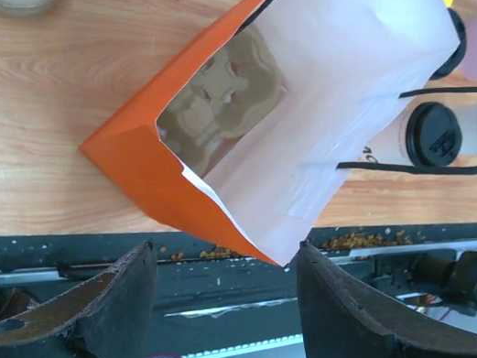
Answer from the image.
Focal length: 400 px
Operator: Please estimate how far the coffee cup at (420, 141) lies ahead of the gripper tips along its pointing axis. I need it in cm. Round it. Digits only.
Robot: 29
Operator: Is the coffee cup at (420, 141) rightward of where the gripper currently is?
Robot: yes
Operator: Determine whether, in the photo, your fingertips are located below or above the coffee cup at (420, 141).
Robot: below
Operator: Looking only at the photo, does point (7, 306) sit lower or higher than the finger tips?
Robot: lower
